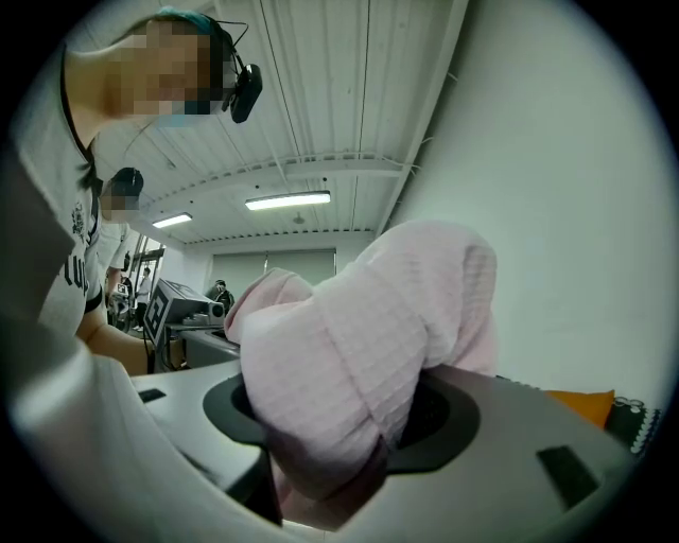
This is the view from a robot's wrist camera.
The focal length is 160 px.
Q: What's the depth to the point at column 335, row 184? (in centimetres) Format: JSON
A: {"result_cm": 223.9}
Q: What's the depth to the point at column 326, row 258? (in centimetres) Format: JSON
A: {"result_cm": 376.9}
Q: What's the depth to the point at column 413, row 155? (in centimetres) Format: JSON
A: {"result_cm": 144.4}
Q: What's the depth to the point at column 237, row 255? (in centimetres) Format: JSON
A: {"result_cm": 390.3}
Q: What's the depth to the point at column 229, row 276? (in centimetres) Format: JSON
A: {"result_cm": 378.7}
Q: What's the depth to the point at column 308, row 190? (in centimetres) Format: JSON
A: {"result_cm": 233.7}
